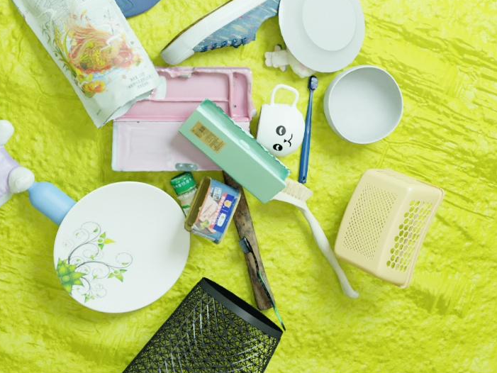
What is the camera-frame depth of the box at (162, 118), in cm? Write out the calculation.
Edges: (115, 119), (252, 118)
True size across the line of sight ≈ 22.7 cm
Size in the image = sqrt((252 - 115)^2 + (119 - 118)^2) = 137 px
Focal length ≈ 650 px
Distance from the camera = focal length * true size / size in the image = 650 * 22.7 / 137 = 107.7 cm
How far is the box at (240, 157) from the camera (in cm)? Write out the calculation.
Edges: (192, 112), (281, 191)
True size across the line of sight ≈ 18.7 cm
Size in the image = sqrt((281 - 192)^2 + (191 - 112)^2) = 119 px
Distance from the camera = focal length * true size / size in the image = 650 * 18.7 / 119 = 102.1 cm
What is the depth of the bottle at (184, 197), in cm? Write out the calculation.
Edges: (170, 180), (187, 218)
True size across the line of sight ≈ 7.2 cm
Size in the image = sqrt((187 - 170)^2 + (218 - 180)^2) = 42 px
Distance from the camera = focal length * true size / size in the image = 650 * 7.2 / 42 = 111.4 cm
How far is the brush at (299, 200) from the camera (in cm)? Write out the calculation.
Edges: (278, 192), (358, 296)
True size across the line of sight ≈ 23.1 cm
Size in the image = sqrt((358 - 278)^2 + (296 - 192)^2) = 131 px
Distance from the camera = focal length * true size / size in the image = 650 * 23.1 / 131 = 114.6 cm
